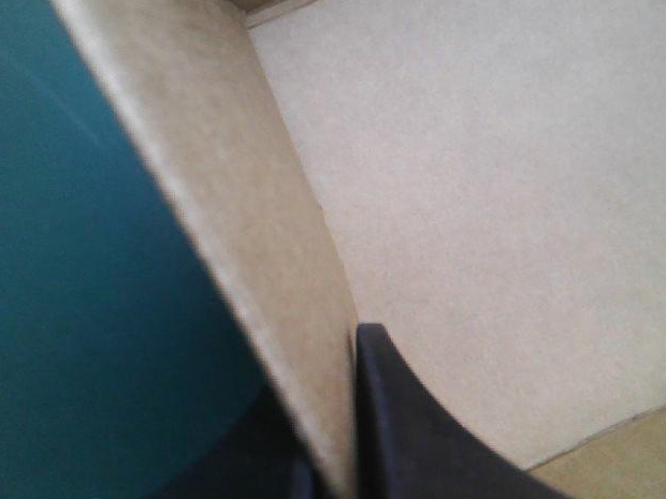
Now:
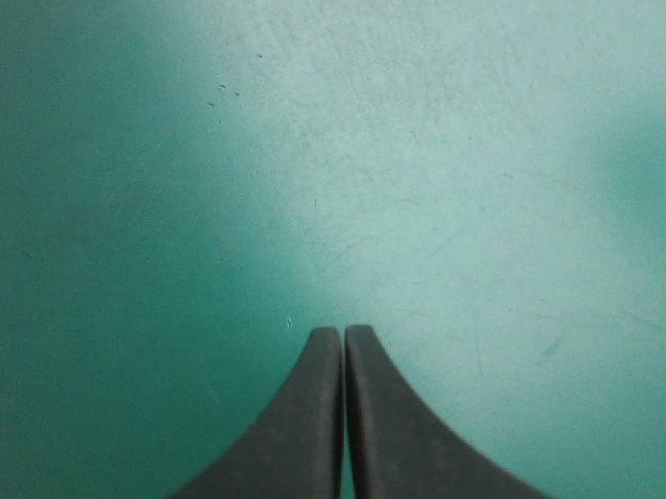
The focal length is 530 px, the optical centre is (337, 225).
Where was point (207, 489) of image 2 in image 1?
on the gripper
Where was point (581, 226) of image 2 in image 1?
out of view
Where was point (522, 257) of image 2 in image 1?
out of view
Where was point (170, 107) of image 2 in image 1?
out of view
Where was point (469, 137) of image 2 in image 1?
out of view
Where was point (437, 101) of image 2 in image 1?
out of view
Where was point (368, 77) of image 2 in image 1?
out of view
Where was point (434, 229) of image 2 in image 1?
out of view
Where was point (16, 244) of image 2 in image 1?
out of view
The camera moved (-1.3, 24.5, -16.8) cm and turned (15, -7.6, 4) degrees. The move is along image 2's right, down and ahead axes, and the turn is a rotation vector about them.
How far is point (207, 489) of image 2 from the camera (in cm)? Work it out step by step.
Same point in image 1: it moves with the camera, so can't triangulate
Depth ≈ 6.2 cm
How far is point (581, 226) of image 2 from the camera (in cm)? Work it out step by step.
Same point in image 1: out of view, so can't triangulate
Depth ≈ 29.5 cm
